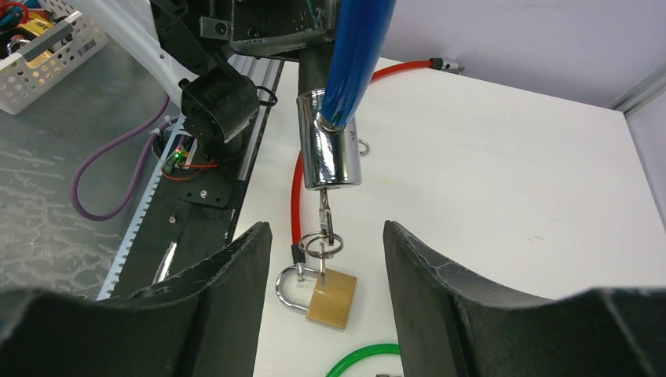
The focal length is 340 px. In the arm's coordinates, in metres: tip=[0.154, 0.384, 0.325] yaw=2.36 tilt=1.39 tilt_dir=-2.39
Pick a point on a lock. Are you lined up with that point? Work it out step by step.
Lock: at (331, 298)
Going straight down, the gripper lands at: (289, 323)
Error right in the image ~ 0.051 m
Error up in the image ~ 0.028 m
Image right, in the arm's axes = (cos(yaw), sin(yaw)) = (cos(2.36), sin(2.36)) = (-0.710, 0.704)
Image up, in the arm's axes = (-sin(yaw), cos(yaw)) = (-0.704, -0.710)
Move = error right * image right + error up * image up = 0.051 * (-0.710, 0.704) + 0.028 * (-0.704, -0.710) = (-0.056, 0.016) m
Target = tip + move = (0.154, 0.384) + (-0.056, 0.016) = (0.098, 0.400) m
Length of the move = sqrt((-0.056)**2 + 0.016**2) = 0.058 m
Lined up (within 0.02 m)? 0.058 >= 0.02, so no
